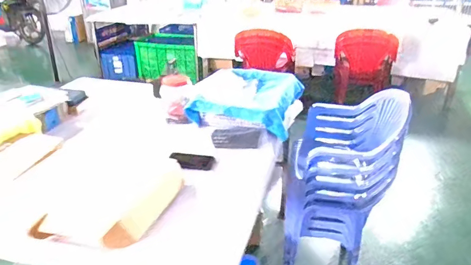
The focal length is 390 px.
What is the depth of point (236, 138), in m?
1.427
